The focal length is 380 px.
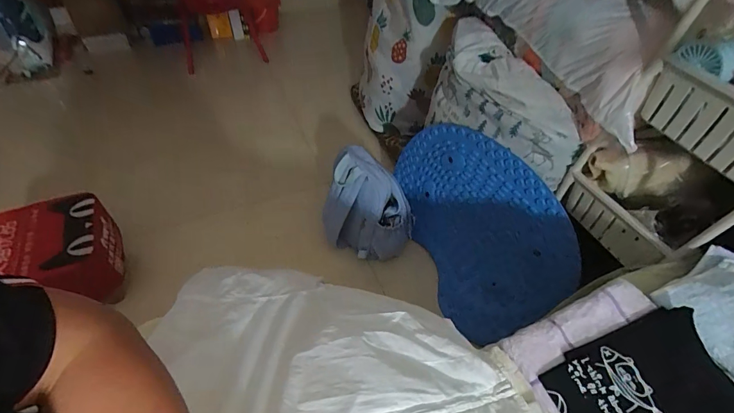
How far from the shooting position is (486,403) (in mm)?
470

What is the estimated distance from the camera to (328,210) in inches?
45.15

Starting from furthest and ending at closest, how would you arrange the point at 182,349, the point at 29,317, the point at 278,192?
the point at 278,192 > the point at 182,349 > the point at 29,317

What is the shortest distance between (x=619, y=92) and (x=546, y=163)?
0.21 meters

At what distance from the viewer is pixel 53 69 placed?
192.1 centimetres

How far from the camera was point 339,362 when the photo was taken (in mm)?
434

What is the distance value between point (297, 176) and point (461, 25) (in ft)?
2.72

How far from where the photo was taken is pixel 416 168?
121.1 centimetres

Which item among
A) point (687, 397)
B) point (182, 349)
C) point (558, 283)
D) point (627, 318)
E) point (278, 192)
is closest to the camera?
point (182, 349)

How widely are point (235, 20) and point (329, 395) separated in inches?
80.82

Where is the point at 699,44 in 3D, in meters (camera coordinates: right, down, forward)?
(0.520, -0.254, 0.594)

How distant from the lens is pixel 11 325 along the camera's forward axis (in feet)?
0.77

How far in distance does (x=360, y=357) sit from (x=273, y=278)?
202 millimetres

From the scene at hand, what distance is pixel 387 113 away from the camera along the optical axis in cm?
155.1

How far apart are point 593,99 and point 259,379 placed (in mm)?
751

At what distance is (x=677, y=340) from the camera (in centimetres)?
50.5

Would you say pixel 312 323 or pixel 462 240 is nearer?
pixel 312 323

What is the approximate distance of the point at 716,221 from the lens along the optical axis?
61.4 centimetres

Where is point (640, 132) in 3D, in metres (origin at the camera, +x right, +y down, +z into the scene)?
(0.585, -0.158, 0.810)

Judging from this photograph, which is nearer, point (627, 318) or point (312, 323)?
point (312, 323)

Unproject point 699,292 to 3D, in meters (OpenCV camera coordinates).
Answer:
(0.484, 0.125, 0.552)

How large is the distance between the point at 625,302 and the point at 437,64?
101.3 cm
